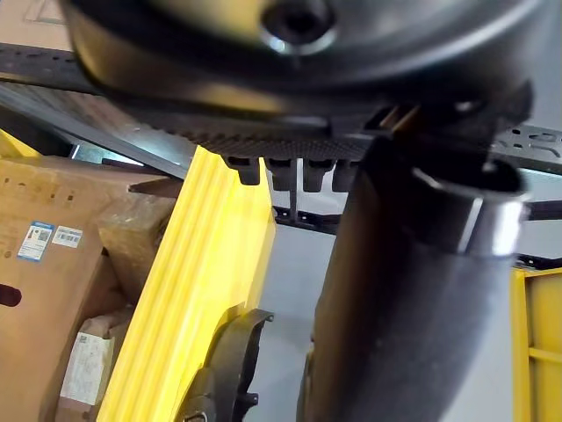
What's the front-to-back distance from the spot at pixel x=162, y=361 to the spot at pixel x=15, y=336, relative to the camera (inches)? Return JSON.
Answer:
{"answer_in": 6.7}
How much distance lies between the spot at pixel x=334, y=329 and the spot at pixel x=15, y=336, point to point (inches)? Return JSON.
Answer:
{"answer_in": 22.8}
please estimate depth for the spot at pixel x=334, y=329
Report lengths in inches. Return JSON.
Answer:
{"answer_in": 2.6}
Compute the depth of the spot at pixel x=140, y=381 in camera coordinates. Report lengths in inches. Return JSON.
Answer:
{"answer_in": 9.0}
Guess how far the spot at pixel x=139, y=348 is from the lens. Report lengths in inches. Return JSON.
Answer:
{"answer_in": 9.3}
